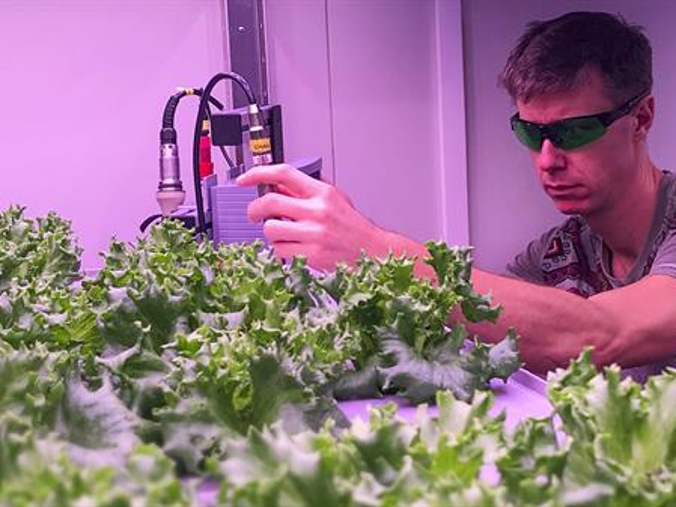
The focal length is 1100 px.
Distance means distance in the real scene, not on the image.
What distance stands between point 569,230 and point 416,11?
139cm

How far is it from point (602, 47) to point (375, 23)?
151 centimetres

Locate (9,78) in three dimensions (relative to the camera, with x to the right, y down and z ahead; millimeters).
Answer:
(-1082, -576, 3684)

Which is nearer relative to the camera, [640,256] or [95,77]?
[640,256]

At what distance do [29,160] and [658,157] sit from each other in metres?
2.17

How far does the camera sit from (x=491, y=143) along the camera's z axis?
3.87 metres

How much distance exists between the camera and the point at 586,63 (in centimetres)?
238

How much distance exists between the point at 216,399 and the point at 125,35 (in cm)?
295

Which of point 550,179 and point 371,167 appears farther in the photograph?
point 371,167

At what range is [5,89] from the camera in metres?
3.68

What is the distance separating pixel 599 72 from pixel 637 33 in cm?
22

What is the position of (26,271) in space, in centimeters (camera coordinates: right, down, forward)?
(-50, 3, 180)

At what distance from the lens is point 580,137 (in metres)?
2.35

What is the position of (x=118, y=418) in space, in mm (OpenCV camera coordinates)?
(-180, 136, 911)

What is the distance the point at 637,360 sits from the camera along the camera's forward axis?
191 centimetres

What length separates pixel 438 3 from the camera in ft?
12.4

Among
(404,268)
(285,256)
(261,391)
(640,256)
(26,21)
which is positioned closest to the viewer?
(261,391)

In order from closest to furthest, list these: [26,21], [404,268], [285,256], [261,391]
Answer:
[261,391] → [404,268] → [285,256] → [26,21]

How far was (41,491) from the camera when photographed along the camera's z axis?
55cm

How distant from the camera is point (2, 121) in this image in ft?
12.1

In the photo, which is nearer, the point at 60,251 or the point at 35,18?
the point at 60,251

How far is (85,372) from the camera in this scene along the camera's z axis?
1.13 m

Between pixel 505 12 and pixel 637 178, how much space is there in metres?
1.58
